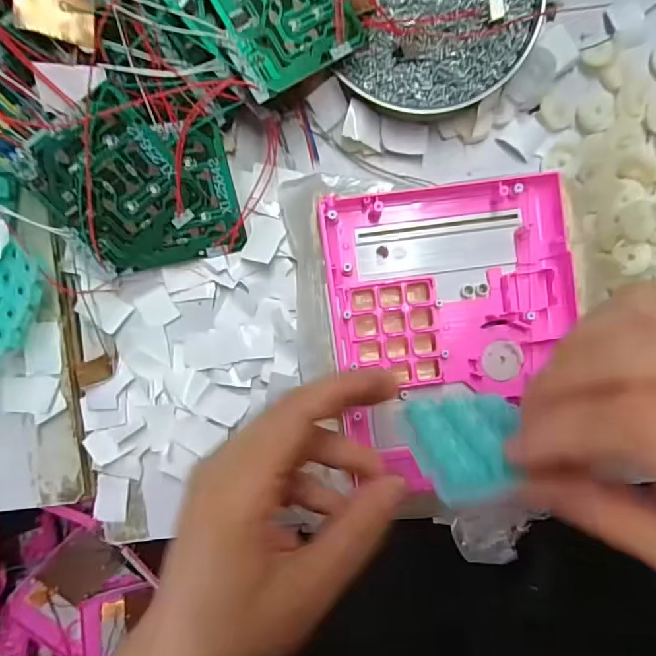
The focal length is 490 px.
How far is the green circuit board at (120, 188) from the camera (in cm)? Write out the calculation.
Edges: (25, 177), (232, 177)
True size ~ 11.2 cm
Apparent size = 232 - 25 = 207 px
Distance = focal length * true size / apparent size = 490 * 11.2 / 207 = 26.5 cm
